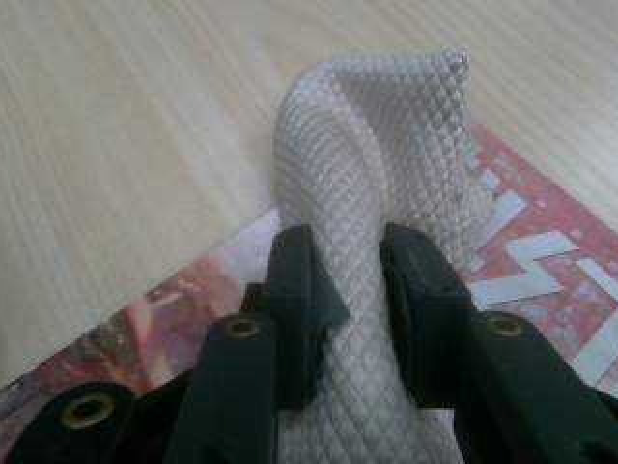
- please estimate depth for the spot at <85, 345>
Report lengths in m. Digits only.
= 0.106
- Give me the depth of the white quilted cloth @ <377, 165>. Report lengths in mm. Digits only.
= 106
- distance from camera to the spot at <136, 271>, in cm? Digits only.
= 12.1
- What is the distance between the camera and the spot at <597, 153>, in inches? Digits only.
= 6.0
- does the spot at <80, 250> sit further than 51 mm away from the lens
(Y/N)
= Y
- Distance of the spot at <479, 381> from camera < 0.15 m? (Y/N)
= Y
